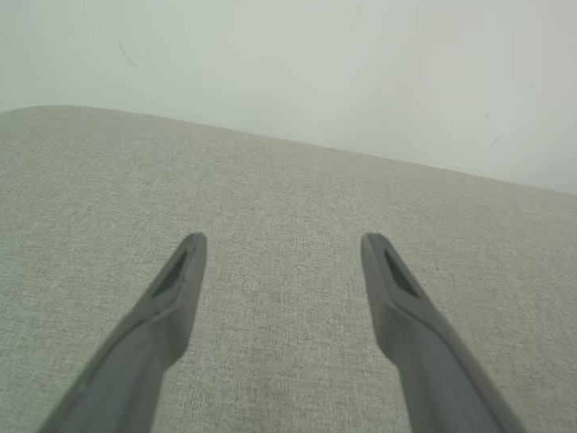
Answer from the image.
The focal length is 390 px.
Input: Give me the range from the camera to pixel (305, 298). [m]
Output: Approximately 0.224 metres
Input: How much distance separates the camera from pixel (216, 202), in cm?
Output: Approximately 28.3 centimetres
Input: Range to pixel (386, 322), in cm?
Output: Approximately 8.1 centimetres
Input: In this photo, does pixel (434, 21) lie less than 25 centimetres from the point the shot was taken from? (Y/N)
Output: N
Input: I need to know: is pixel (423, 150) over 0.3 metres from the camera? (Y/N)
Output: Y
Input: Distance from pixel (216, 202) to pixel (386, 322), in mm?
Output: Approximately 217 millimetres
